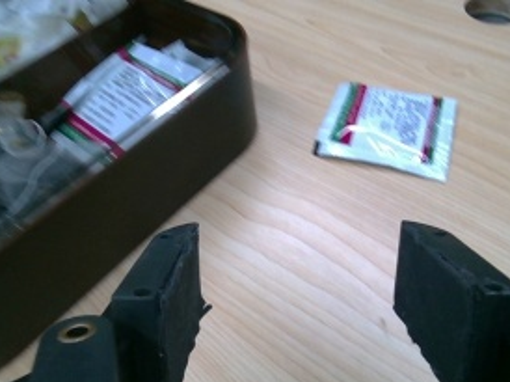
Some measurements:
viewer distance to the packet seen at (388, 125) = 264 mm
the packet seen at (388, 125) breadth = 82 mm
